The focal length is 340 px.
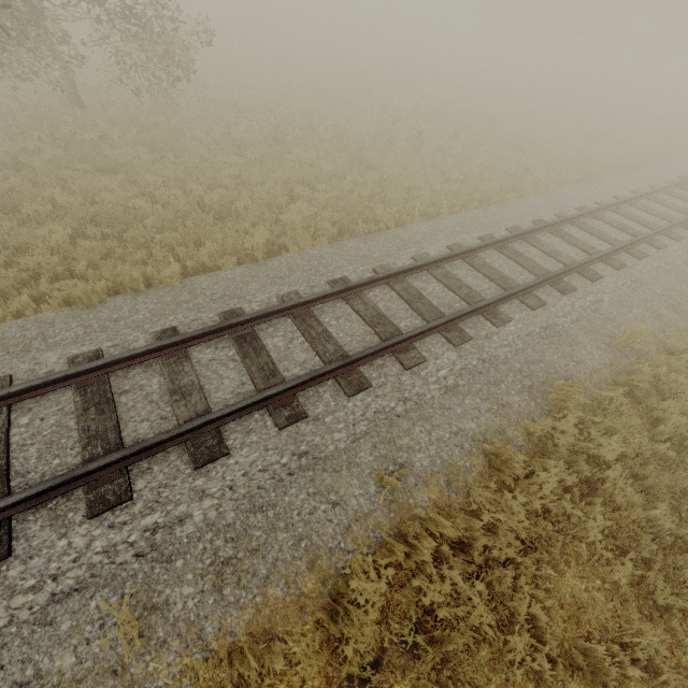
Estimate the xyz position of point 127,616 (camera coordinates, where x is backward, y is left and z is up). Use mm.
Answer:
(-3115, 1962, -2468)

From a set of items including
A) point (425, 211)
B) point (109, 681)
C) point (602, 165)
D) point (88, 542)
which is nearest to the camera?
point (109, 681)

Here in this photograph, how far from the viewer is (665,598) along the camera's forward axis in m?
3.95

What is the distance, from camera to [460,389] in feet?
17.9

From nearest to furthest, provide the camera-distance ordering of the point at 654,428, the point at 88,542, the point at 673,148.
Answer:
the point at 88,542
the point at 654,428
the point at 673,148

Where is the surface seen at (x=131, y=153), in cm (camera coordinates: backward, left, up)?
(-1064, 657, 590)

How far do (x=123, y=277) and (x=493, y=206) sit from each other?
32.7ft

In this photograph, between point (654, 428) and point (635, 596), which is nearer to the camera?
point (635, 596)

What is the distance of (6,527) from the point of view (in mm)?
3469

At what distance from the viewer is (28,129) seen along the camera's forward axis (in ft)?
38.4

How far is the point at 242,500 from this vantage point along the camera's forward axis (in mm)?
4027

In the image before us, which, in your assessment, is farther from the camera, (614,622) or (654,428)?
(654,428)

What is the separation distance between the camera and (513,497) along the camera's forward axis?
4703 millimetres

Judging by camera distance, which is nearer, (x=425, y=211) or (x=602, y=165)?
(x=425, y=211)

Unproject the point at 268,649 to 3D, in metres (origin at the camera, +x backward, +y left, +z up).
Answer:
(-3.40, 0.75, -3.02)

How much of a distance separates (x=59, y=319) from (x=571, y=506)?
26.7 feet

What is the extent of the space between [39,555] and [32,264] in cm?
571

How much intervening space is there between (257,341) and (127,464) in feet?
7.79

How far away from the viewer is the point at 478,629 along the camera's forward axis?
3645 millimetres

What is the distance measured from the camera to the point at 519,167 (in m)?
13.5

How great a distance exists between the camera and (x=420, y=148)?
1466 centimetres

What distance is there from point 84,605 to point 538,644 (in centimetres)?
453
